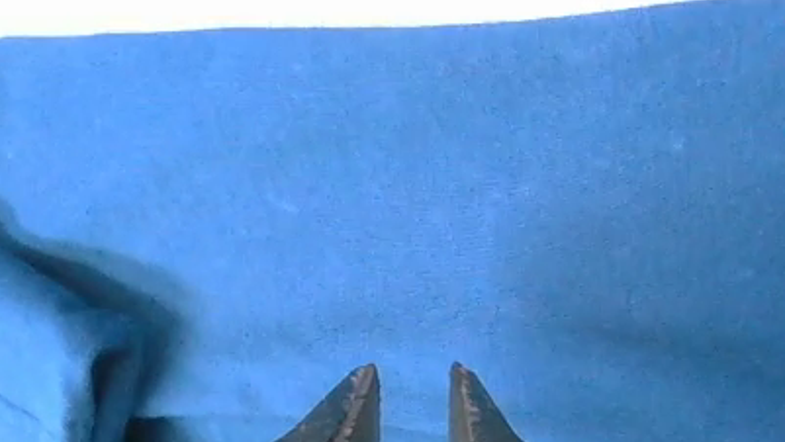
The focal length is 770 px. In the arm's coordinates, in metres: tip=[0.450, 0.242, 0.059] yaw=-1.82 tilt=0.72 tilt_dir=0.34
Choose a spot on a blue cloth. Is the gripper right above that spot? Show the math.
Blue cloth: at (729, 239)
Where the gripper would land: (485, 330)
Gap right in the image ≈ 0.051 m
Gap up in the image ≈ 0.026 m
Image right, in the arm's axes = (cos(yaw), sin(yaw)) = (cos(-1.82), sin(-1.82)) = (-0.247, -0.969)
Image up, in the arm's axes = (-sin(yaw), cos(yaw)) = (0.969, -0.247)
Move = gap right × image right + gap up × image up = 0.051 × (-0.247, -0.969) + 0.026 × (0.969, -0.247) = (0.013, -0.056) m
Goal = tip + move = (0.450, 0.242) + (0.013, -0.056) = (0.463, 0.186) m
Length of the move = √(0.013² + (-0.056)²) = 0.057 m
Lined up (within 0.02 m)? 0.057 ≥ 0.02, so no
